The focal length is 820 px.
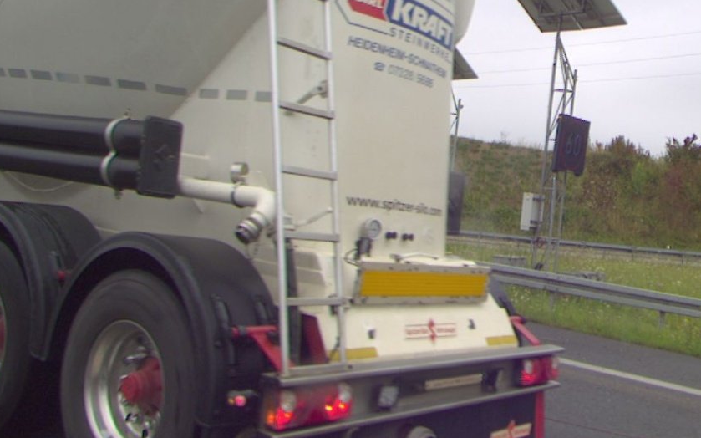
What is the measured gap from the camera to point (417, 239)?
158 inches

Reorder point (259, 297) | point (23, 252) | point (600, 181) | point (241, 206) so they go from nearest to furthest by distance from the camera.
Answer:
point (259, 297)
point (241, 206)
point (23, 252)
point (600, 181)

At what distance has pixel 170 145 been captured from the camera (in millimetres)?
4007

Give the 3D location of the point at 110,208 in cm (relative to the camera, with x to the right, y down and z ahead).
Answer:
(-133, -6, 514)

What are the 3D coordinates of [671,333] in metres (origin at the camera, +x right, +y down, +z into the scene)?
(4.98, 1.72, 12.17)

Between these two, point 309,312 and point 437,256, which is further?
point 437,256

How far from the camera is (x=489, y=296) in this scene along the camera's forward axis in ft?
13.4

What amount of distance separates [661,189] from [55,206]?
44.2 metres

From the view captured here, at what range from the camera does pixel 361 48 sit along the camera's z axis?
350 cm

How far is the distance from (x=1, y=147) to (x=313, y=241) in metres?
2.27

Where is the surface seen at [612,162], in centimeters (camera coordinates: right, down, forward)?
(1537, -326, 4670)

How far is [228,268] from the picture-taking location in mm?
3832

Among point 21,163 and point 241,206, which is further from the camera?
point 21,163

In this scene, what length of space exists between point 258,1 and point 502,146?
1.54 metres

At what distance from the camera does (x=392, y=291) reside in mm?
3708

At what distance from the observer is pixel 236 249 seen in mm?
4402

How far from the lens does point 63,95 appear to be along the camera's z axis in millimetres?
4918

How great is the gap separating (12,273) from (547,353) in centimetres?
278

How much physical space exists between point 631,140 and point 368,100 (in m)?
47.5

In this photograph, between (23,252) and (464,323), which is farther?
(23,252)

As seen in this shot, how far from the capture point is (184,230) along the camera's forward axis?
4.72 metres

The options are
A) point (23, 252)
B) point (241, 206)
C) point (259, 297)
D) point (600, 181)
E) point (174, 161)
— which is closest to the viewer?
point (259, 297)

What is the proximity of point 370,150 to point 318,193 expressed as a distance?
0.41 metres
